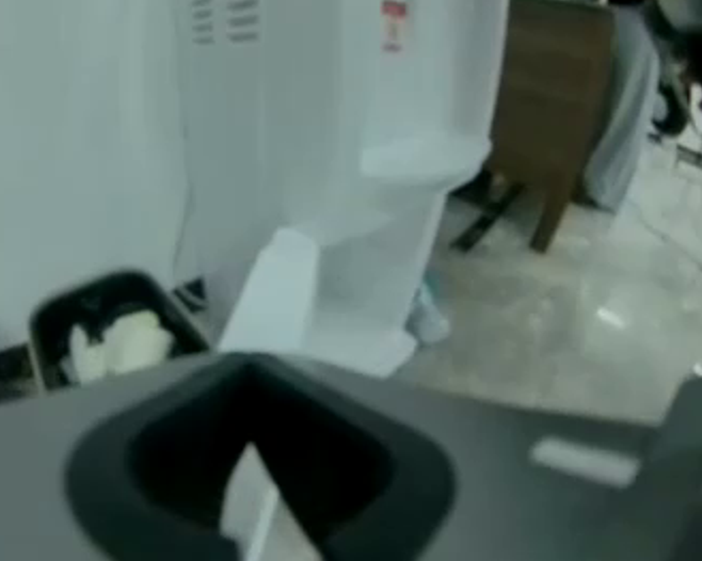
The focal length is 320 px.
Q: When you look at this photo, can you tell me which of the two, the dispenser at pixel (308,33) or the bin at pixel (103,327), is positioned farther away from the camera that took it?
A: bin
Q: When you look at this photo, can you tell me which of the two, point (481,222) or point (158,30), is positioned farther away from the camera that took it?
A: point (481,222)
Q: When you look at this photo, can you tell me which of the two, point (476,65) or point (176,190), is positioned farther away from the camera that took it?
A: point (176,190)
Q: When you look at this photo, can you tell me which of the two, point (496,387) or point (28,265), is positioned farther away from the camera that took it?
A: point (496,387)
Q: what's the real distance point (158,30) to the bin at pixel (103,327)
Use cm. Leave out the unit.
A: 44.0
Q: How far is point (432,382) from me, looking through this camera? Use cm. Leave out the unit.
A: 66.9
